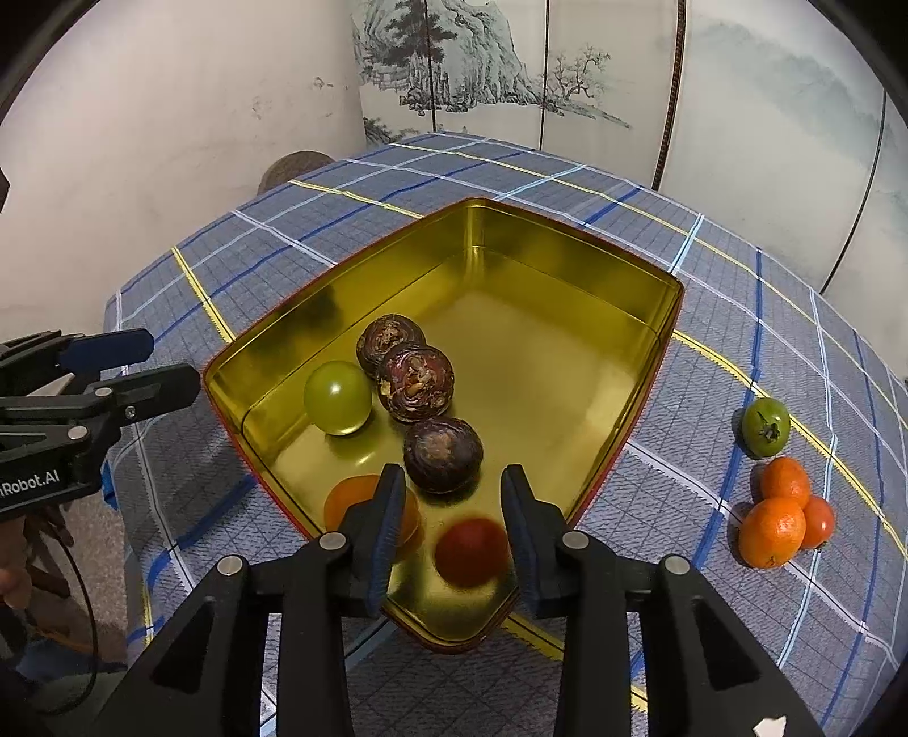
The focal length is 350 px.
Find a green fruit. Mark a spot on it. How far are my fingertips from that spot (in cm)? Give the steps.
Where the fingertips would meet: at (453, 480), depth ≈ 12.9 cm
Green fruit: at (337, 395), depth ≈ 15.7 cm
Forward = object depth - fingertip depth = 15.7 - 12.9 = 2.8 cm
Right of the fingertips ≈ -5.4 cm
Down from the fingertips ≈ -3.1 cm
Distance = √(forward² + right² + down²) = √(2.8² + (-5.4)² + (-3.1)²) = 6.8 cm
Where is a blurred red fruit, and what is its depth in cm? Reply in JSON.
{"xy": [472, 551], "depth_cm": 13.4}
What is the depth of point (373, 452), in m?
0.17
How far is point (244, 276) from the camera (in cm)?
28.5
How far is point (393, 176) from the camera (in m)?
0.42
